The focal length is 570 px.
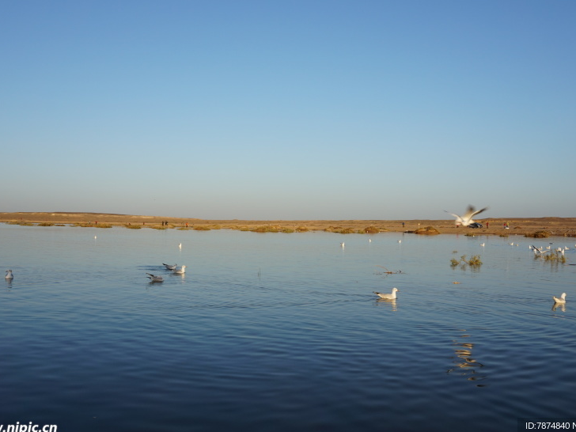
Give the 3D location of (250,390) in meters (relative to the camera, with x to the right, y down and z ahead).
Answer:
(-0.58, 2.68, 8.84)

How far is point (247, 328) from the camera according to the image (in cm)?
1378

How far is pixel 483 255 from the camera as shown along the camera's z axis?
4124 centimetres

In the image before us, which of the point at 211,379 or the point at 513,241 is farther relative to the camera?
the point at 513,241

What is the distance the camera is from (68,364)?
10.3 meters

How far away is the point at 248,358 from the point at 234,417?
3173mm

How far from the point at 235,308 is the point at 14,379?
804cm

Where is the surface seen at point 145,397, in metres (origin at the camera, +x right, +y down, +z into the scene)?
(-2.09, 2.66, 8.44)

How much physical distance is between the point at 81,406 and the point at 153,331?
5204mm

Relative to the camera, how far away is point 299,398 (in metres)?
8.52

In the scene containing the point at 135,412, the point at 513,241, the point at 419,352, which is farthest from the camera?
the point at 513,241

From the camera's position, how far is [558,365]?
1062 centimetres

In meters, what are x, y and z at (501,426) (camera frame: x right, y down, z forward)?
(2.81, 2.77, 7.56)

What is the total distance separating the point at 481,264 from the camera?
32.6m

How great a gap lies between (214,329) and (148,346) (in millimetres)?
2144

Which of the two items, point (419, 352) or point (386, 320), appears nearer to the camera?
point (419, 352)

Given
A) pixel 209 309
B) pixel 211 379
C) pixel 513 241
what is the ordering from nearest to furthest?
pixel 211 379
pixel 209 309
pixel 513 241

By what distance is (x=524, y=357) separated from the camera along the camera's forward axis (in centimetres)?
1121

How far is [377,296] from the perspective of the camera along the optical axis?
64.4 feet

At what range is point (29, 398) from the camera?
8290 mm

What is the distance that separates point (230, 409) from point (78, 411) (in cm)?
205

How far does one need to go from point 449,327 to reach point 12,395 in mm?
10012

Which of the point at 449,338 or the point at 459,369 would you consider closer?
the point at 459,369
